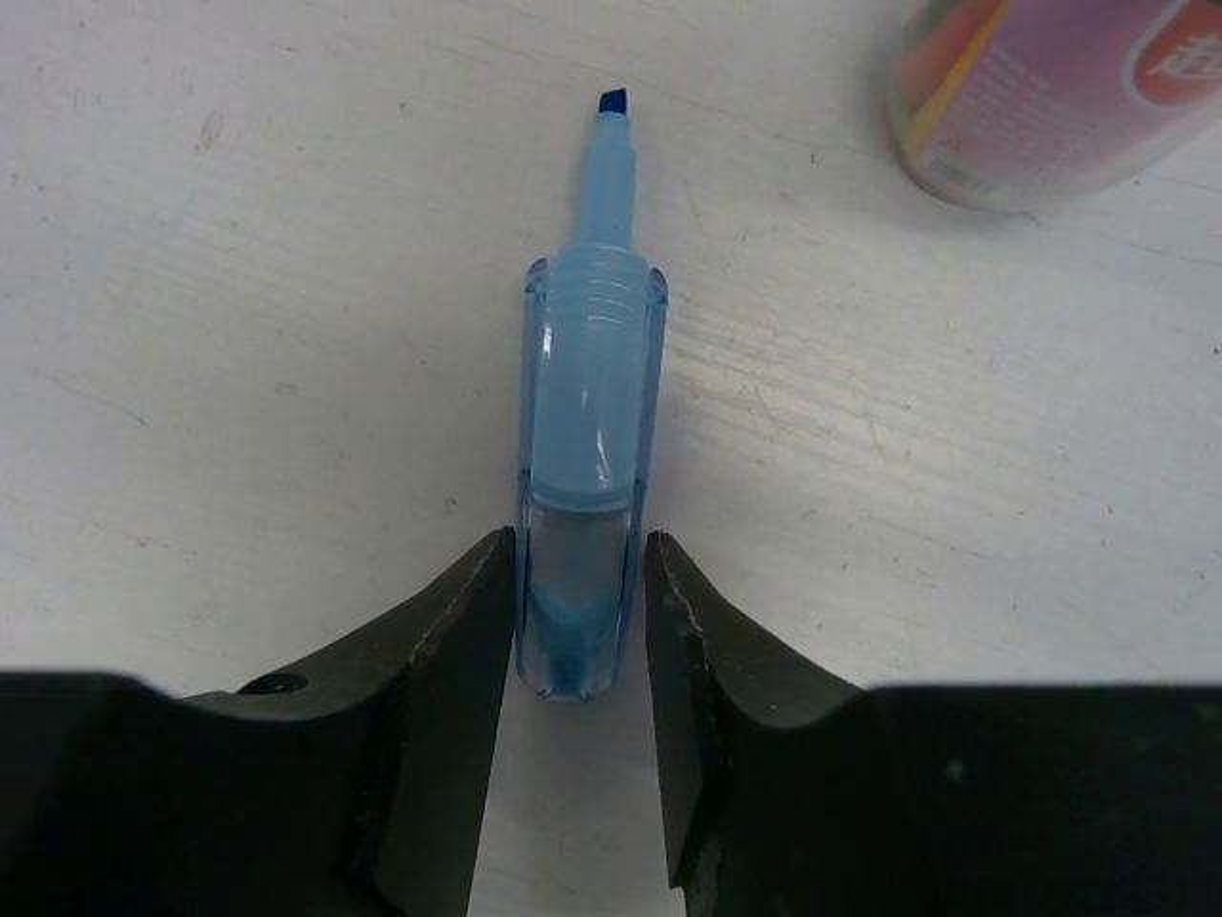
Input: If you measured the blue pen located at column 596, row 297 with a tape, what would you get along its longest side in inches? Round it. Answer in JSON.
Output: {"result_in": 5}
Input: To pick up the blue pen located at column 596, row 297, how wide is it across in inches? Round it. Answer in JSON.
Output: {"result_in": 1}
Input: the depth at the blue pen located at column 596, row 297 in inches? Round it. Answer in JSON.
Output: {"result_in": 5}
